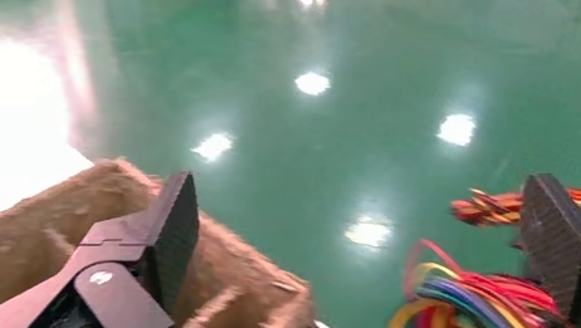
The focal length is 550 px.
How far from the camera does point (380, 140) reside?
7.523ft

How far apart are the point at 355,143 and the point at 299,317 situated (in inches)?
74.30

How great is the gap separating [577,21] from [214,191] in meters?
2.584

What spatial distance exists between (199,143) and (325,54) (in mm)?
990

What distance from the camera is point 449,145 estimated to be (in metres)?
2.266

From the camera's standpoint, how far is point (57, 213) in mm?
523

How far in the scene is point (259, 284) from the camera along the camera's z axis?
44.4 centimetres

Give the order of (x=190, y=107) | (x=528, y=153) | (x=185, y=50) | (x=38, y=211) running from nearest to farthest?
1. (x=38, y=211)
2. (x=528, y=153)
3. (x=190, y=107)
4. (x=185, y=50)

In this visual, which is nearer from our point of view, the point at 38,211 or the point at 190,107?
the point at 38,211

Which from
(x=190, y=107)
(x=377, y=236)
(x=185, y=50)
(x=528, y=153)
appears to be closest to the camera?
(x=377, y=236)

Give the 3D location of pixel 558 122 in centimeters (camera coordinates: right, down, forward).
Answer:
(121.7, -18.8, 240.6)

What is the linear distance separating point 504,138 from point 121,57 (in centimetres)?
197.3

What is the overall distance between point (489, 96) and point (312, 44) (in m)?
1.010

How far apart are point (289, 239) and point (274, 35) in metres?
1.607

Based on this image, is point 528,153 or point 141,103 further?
point 141,103

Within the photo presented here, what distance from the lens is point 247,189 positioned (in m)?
2.068

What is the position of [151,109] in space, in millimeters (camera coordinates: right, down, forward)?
(-625, -245, 2526)

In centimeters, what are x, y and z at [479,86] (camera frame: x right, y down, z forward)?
(93.4, -38.4, 264.5)

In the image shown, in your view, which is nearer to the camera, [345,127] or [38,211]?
[38,211]

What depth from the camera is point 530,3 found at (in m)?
3.517

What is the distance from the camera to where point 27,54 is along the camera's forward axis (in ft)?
9.830

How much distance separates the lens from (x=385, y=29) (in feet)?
10.472

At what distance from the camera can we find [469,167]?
7.030ft
